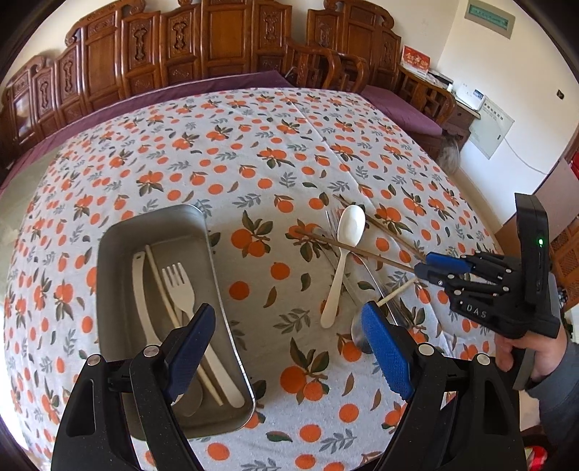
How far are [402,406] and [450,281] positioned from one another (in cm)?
14.2

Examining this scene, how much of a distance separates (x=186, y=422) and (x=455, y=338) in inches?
12.91

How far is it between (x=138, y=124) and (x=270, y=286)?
19.62 inches

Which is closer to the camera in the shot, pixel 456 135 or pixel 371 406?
pixel 371 406

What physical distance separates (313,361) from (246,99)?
57.4cm

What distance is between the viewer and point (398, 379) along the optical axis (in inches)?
2.75

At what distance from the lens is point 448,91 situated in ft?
2.54

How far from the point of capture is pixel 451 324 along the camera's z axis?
0.747ft

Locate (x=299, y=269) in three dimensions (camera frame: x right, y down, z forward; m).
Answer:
(0.011, 0.026, 0.245)

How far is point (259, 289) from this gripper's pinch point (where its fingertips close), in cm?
10.1

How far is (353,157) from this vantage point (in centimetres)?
37.8

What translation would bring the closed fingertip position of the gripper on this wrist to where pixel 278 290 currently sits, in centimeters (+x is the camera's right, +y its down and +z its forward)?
(-1.1, 1.0, 9.8)

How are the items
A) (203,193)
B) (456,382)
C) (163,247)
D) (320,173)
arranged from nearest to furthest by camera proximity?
(456,382) < (163,247) < (203,193) < (320,173)

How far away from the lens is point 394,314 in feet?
0.75

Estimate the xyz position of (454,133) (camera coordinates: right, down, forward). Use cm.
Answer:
(120.0, -81.8, 112.9)

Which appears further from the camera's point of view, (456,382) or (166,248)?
(166,248)

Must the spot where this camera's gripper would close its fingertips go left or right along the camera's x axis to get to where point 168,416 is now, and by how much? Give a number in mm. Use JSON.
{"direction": "left", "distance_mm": 36}

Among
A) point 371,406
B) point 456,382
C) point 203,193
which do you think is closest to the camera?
point 456,382

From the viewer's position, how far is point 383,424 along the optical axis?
0.16 m

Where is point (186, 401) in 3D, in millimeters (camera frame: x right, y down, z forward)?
(-95, 143, 154)

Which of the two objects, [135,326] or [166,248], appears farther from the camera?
[166,248]

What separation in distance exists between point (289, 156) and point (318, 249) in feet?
0.59

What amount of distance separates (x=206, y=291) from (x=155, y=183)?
19.8 cm

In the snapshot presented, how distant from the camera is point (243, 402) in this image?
162mm

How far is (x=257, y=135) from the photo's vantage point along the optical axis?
0.38 meters

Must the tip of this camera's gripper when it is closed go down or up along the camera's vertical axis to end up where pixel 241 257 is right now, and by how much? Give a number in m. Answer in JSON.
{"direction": "up", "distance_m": 0.023}

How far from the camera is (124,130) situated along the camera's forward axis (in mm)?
369
